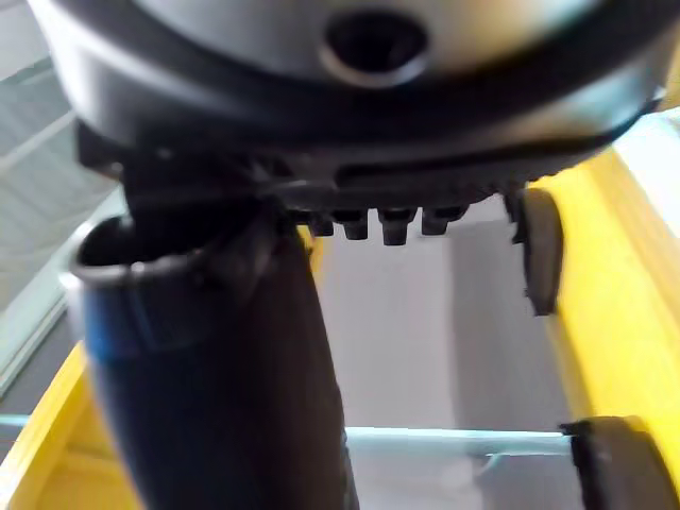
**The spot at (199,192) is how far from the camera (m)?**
about 0.055m

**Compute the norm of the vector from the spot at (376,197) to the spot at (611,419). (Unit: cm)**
about 9.4cm

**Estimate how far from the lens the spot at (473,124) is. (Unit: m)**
about 0.056m

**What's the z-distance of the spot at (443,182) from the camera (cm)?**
about 6.4cm

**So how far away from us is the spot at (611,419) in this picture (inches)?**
about 3.6in

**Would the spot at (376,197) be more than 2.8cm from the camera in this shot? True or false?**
true

